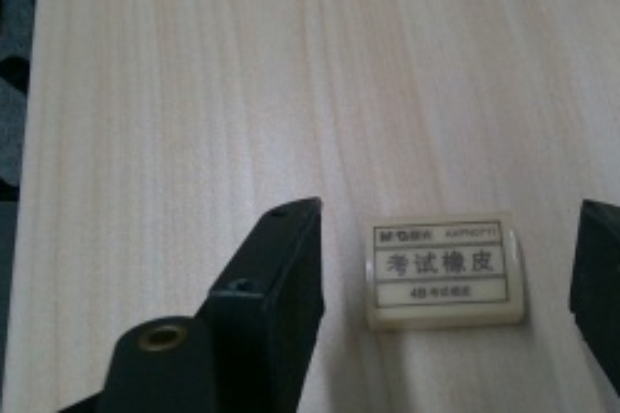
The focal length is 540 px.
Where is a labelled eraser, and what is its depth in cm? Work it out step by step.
Position in the image: (444, 279)
Edges: (367, 271), (521, 271)
Size in pixels = 521 - 367 = 154 px
Physical size ~ 3.2 cm
Depth = focal length * physical size / size in pixels = 540 * 3.2 / 154 = 11.2 cm
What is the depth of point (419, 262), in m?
0.113
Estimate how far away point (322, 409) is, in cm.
11.5
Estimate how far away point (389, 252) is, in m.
0.114
